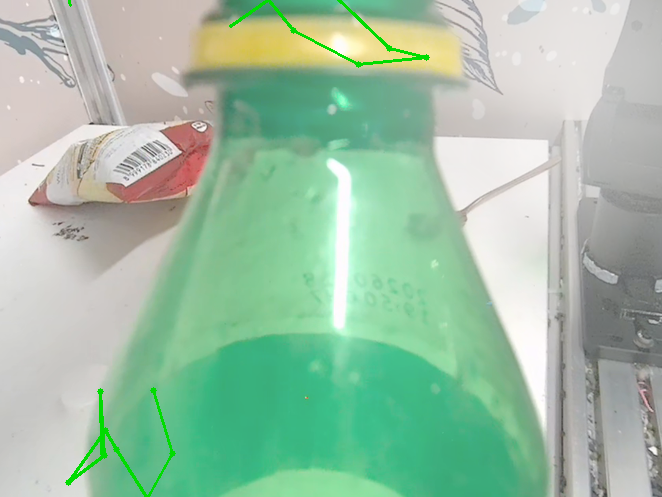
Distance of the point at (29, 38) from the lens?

Approx. 79.8 cm

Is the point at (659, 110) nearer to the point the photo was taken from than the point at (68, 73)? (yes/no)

Yes

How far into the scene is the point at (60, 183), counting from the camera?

Approx. 56.3 cm

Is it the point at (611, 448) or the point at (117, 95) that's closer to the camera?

The point at (611, 448)

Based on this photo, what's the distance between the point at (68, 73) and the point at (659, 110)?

Approx. 85.2 cm

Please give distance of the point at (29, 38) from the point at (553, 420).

Approx. 85.0 cm

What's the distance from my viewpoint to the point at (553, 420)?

Approx. 34.0 cm

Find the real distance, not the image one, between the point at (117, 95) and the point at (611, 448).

Approx. 87.8 cm

